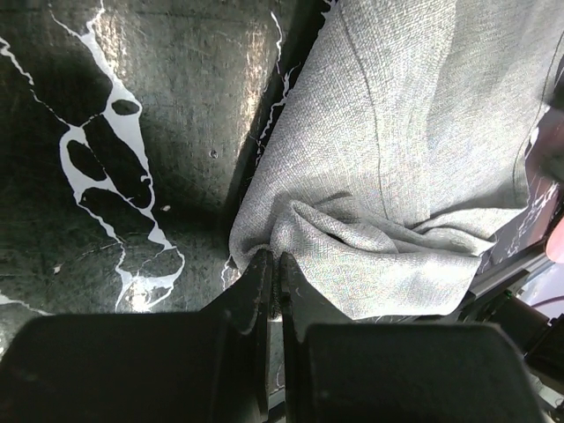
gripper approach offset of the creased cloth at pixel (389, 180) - 5.6 centimetres
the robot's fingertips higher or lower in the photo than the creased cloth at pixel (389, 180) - Lower
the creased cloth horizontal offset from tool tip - Right: 6.0 centimetres
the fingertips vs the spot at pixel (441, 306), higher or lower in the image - Higher
